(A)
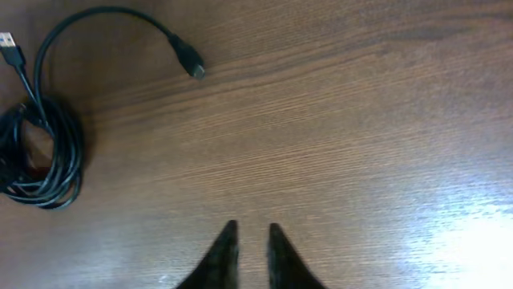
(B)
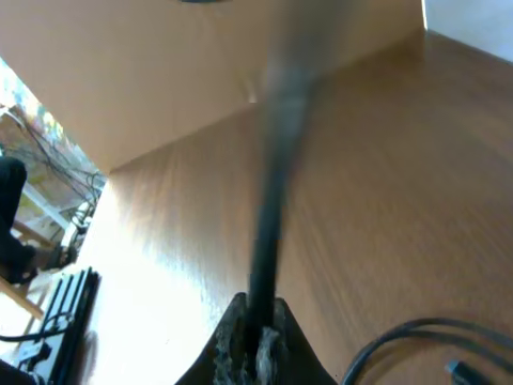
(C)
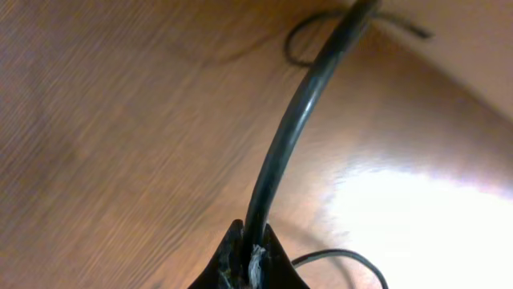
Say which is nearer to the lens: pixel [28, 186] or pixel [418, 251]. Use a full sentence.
Of pixel [28, 186] and pixel [418, 251], the lower depth value goes to pixel [28, 186].
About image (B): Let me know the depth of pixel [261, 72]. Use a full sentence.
The distance from the camera to pixel [261, 72] comes out to 30.1 inches.
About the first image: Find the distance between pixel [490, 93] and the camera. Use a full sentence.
In camera coordinates, pixel [490, 93] has a depth of 8.2 inches.
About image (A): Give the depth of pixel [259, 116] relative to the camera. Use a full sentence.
Relative to the camera, pixel [259, 116] sits at a depth of 10.0 inches.
